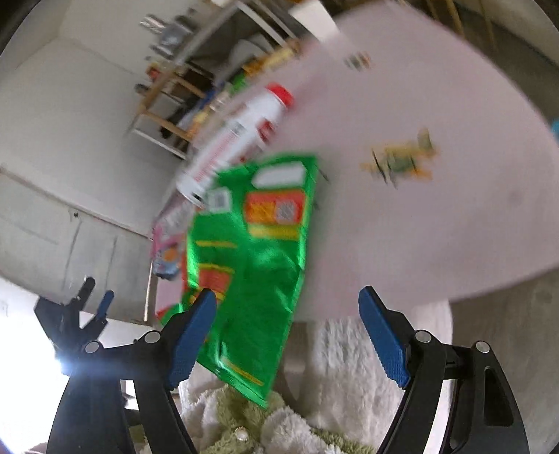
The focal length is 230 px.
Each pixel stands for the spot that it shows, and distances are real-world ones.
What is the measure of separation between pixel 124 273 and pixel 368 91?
7.365ft

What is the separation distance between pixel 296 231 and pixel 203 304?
2.89 inches

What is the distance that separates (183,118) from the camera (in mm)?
1311

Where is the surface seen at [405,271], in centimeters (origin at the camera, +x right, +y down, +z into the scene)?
(6.5, 2.2, 10.2)

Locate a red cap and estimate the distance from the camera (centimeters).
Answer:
(281, 94), 22.5 centimeters

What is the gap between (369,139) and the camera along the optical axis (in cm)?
15.0

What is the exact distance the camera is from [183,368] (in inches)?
2.55

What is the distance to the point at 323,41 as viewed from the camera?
0.952 feet

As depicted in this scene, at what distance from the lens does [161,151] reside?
2020 mm

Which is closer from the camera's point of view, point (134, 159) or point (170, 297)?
point (170, 297)

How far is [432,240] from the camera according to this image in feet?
0.319

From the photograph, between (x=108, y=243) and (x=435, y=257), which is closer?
(x=435, y=257)

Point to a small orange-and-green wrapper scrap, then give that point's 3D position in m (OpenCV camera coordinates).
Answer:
(400,161), at (0.077, -0.042, 0.126)

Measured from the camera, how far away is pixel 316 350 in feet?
0.385

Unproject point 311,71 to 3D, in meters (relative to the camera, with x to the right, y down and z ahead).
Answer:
(0.042, -0.219, 0.262)

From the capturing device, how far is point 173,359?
60 millimetres

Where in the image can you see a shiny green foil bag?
(256,257)

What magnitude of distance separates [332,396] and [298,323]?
0.052m

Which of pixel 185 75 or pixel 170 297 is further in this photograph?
pixel 185 75
